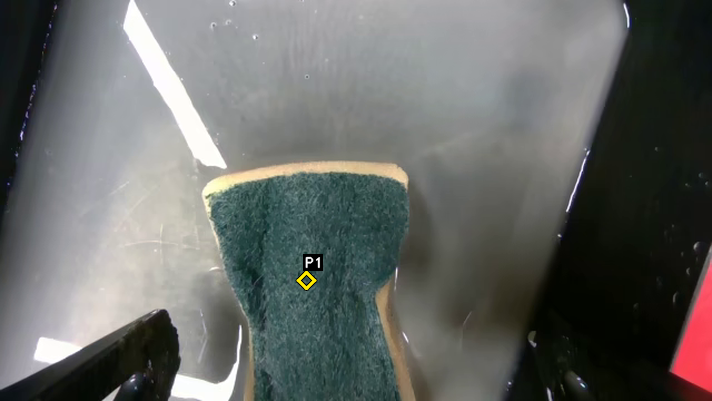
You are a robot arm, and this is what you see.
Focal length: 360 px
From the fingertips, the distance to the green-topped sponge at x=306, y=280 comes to 19 mm.
